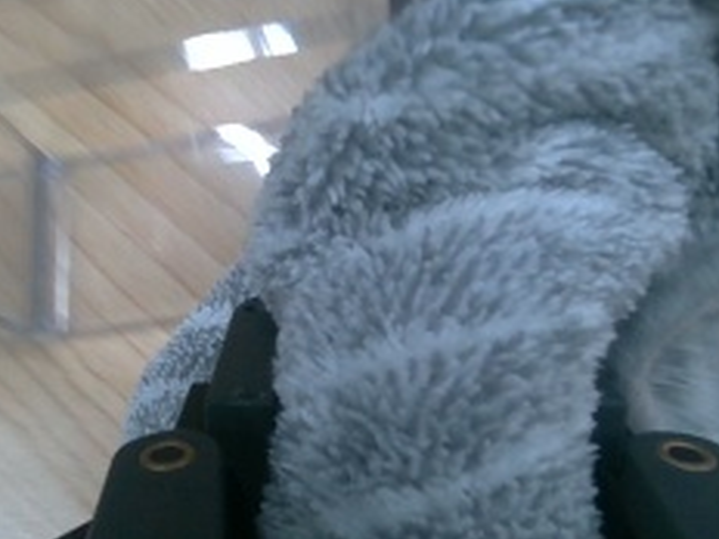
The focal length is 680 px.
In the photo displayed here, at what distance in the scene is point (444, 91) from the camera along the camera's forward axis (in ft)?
0.260

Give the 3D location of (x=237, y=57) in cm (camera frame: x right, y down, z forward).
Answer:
(-2.9, -5.1, 16.3)

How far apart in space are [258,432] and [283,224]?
2.5 cm

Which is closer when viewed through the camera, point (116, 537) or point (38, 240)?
point (116, 537)

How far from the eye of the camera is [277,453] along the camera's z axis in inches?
2.92

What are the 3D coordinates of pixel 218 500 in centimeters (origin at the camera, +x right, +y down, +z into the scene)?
(-1.4, 2.2, 6.4)

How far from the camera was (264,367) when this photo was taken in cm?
8.1

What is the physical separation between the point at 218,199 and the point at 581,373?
9.9 cm

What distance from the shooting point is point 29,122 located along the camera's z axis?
16.2 cm

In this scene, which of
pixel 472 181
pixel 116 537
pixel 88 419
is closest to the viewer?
pixel 116 537

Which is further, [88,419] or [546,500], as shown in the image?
[88,419]

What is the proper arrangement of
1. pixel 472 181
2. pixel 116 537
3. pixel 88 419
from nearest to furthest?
pixel 116 537, pixel 472 181, pixel 88 419

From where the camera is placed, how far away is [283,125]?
155 millimetres

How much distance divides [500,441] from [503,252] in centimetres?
2.0

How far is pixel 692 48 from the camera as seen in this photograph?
0.080 m

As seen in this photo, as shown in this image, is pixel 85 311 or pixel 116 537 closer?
pixel 116 537

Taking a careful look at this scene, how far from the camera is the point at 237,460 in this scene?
75 millimetres

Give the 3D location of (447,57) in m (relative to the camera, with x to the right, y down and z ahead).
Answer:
(0.010, -0.024, 0.080)

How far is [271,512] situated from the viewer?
73mm

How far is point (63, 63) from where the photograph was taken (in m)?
0.167

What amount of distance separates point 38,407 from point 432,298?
102 millimetres

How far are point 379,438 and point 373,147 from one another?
3.3cm
